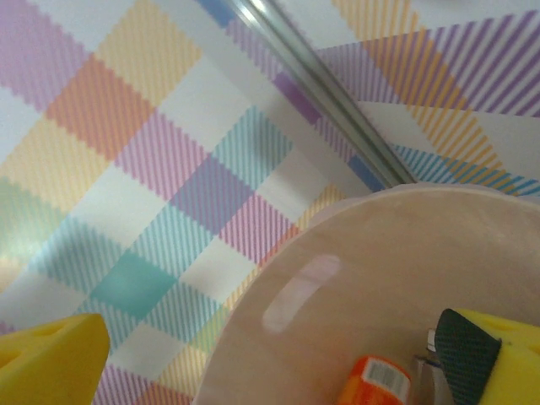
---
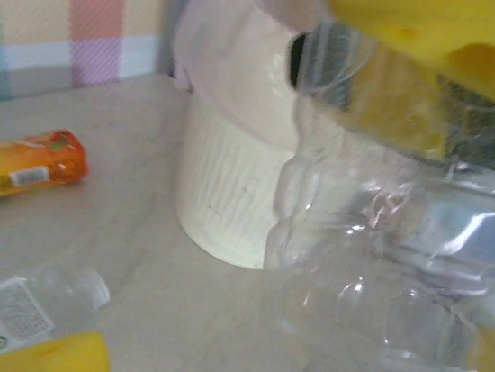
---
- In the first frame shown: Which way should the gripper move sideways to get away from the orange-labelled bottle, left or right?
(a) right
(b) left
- (b)
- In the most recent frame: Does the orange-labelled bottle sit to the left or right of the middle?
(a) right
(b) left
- (b)
